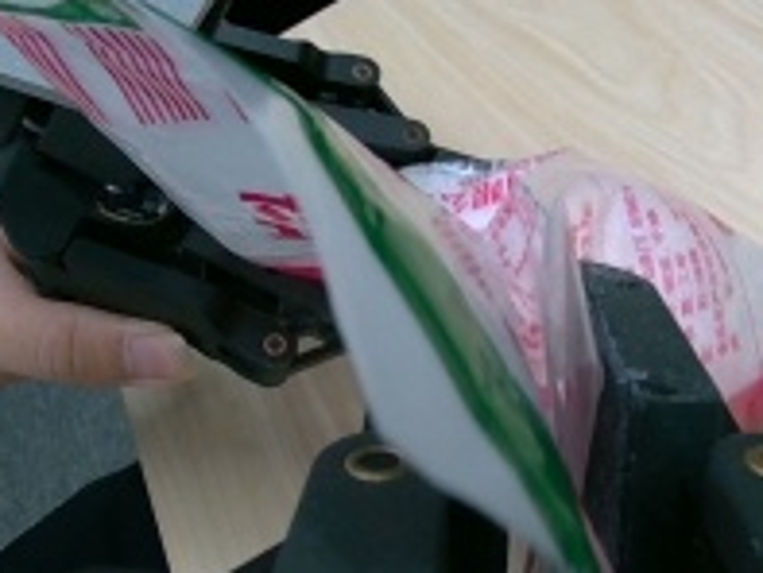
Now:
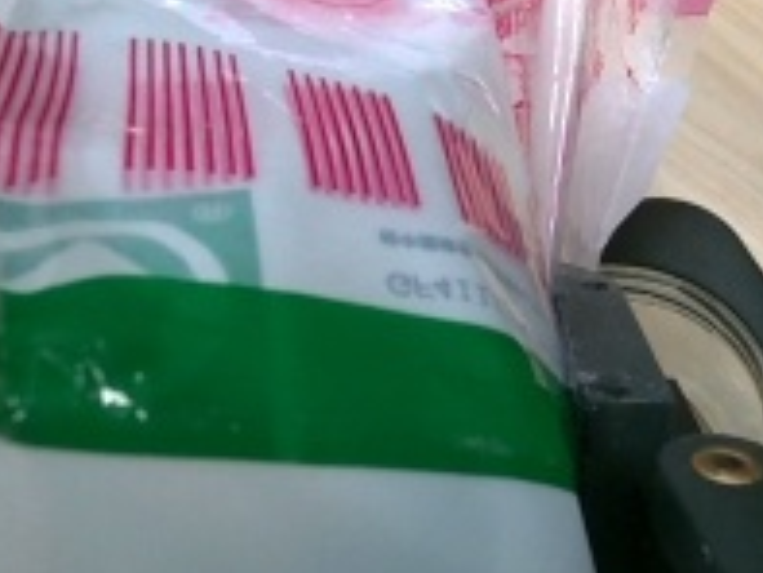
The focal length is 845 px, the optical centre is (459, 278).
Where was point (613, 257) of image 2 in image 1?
out of view
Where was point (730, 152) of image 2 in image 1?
out of view
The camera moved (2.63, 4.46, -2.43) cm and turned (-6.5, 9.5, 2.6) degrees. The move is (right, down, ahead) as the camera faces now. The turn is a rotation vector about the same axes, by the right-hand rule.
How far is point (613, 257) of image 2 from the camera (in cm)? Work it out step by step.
Same point in image 1: out of view, so can't triangulate
Depth by eye ≈ 15.8 cm
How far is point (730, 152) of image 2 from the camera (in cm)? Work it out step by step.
Same point in image 1: out of view, so can't triangulate
Depth by eye ≈ 26.4 cm
